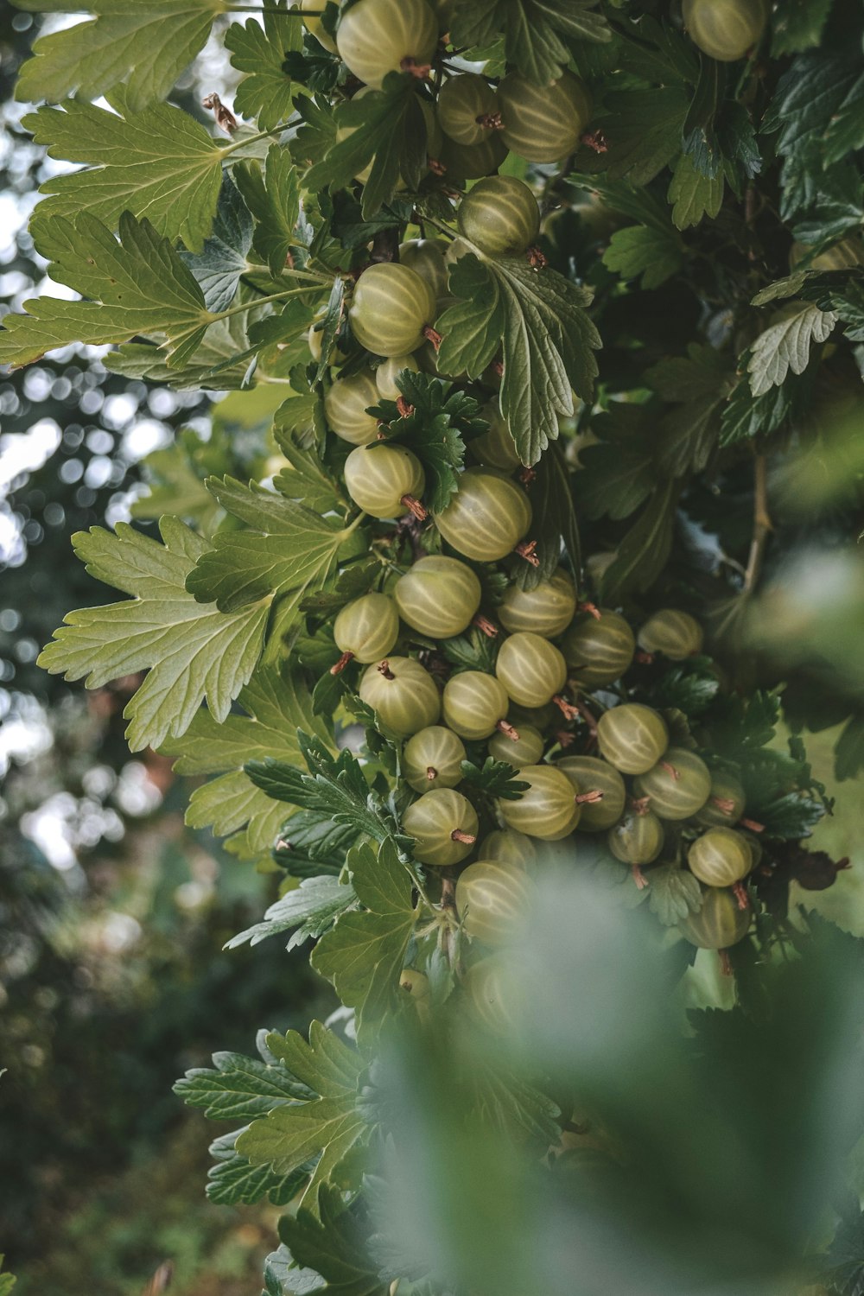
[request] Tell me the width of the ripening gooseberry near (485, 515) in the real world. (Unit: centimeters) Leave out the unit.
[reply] 1.8
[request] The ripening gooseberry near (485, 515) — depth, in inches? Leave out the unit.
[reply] 11.0
